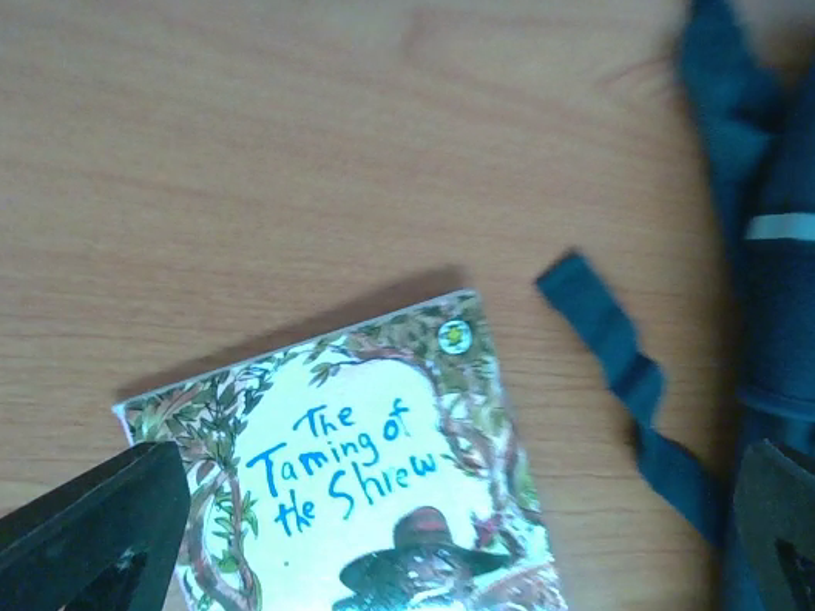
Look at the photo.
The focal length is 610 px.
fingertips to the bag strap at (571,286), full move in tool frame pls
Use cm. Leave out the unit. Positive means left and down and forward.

[-4.7, 4.5, 15.6]

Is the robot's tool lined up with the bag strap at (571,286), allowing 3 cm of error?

No

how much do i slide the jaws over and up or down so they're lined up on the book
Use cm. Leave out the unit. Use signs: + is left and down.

[3.6, 9.4]

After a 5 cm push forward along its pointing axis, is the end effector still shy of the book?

Yes

